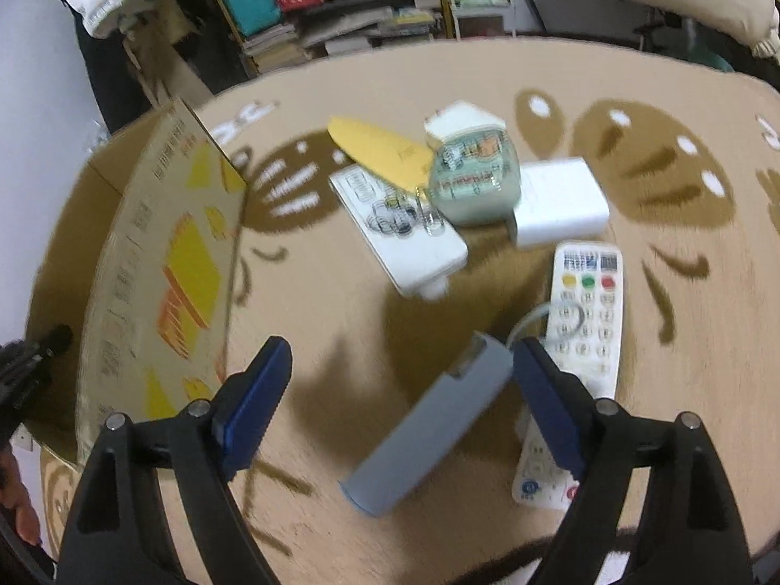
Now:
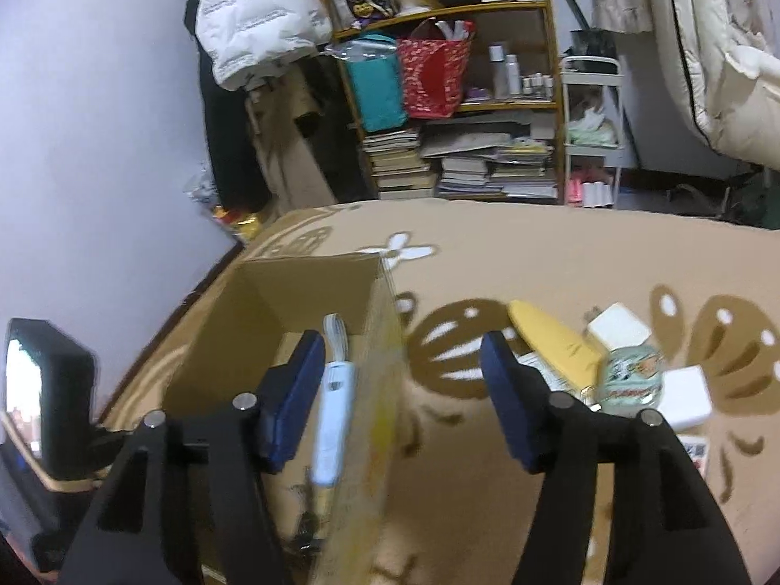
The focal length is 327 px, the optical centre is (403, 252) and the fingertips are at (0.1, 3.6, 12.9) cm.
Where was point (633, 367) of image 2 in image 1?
[469, 153]
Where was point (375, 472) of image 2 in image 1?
[180, 319]
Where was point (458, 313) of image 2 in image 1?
[289, 152]
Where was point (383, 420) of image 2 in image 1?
[194, 264]
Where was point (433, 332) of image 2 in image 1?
[264, 176]
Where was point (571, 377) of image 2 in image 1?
[398, 181]
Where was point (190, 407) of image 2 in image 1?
[60, 309]
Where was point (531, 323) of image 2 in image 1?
[352, 138]
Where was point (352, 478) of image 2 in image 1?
[127, 316]
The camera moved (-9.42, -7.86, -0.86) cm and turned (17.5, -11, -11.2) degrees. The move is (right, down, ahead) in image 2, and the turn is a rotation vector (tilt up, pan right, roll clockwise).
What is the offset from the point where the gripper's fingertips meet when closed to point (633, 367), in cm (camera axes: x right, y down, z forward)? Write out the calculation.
In image 1: (469, 153)
Lens distortion: too large to triangulate
Depth ≈ 19.1 cm
Right of the camera ≈ 17.4 cm
Down from the camera ≈ 8.7 cm
Offset = (right, down, depth) - fingertips = (17.4, 8.7, 19.1) - (0.1, 3.6, 12.9) = (17.3, 5.1, 6.2) cm
Between the fingers? no
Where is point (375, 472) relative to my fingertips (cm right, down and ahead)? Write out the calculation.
In image 1: (180, 319)
Lens distortion: too large to triangulate
Depth ≈ 18.6 cm
Right of the camera ≈ -1.9 cm
Down from the camera ≈ 15.0 cm
Offset = (right, down, depth) - fingertips = (-1.9, 15.0, 18.6) - (0.1, 3.6, 12.9) = (-2.0, 11.4, 5.7) cm
Between the fingers? no
